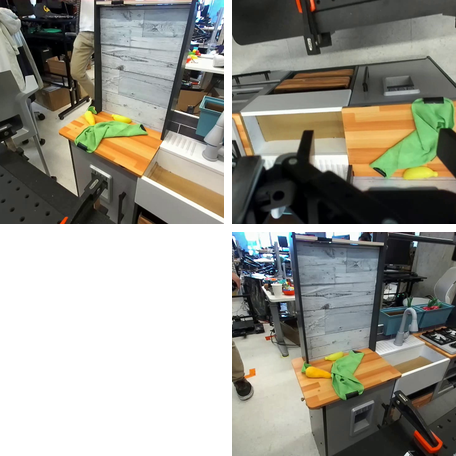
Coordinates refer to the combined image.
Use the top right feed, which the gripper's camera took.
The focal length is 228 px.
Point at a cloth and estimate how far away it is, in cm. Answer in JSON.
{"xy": [410, 152], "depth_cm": 64.9}
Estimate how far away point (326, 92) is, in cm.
83.1
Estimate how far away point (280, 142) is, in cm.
85.6
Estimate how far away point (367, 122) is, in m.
0.66
